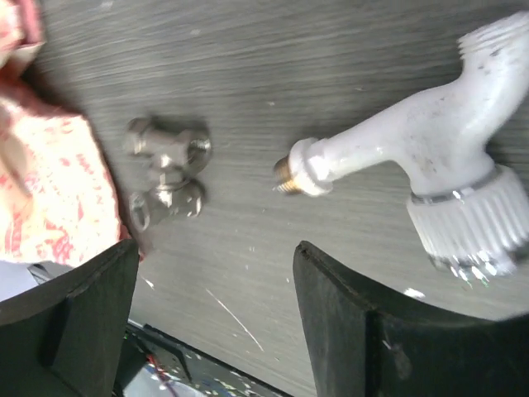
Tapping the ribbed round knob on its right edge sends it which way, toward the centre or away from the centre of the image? toward the centre
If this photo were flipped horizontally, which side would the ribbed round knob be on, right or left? left
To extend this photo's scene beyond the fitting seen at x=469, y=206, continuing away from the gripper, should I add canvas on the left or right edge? right
